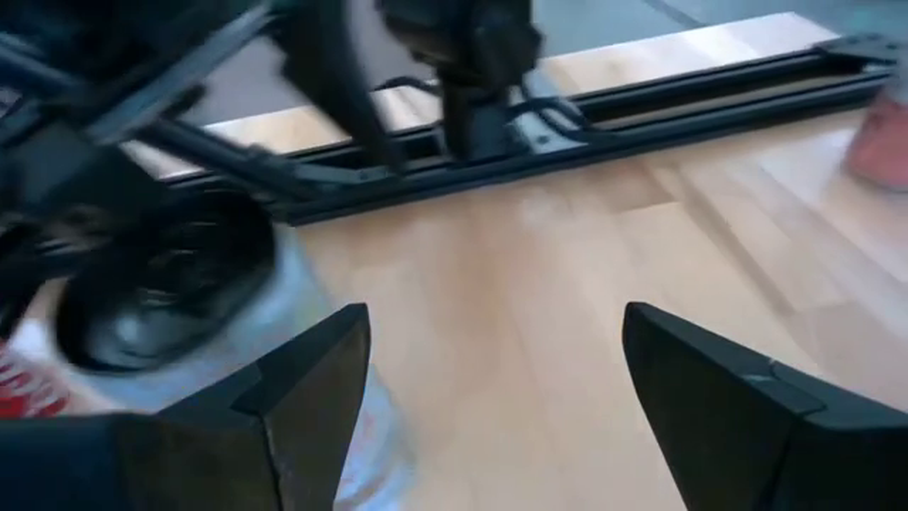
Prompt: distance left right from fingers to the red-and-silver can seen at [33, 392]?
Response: Something like 0.229 m to the left.

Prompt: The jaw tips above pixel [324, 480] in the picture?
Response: Yep.

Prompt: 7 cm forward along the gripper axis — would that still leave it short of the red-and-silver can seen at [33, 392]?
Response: Yep

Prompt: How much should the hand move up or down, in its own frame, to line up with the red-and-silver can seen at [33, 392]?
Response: It's 0.095 m down.

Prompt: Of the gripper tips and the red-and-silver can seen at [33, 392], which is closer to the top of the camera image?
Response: The gripper tips are nearer the top of the camera image than the red-and-silver can seen at [33, 392].

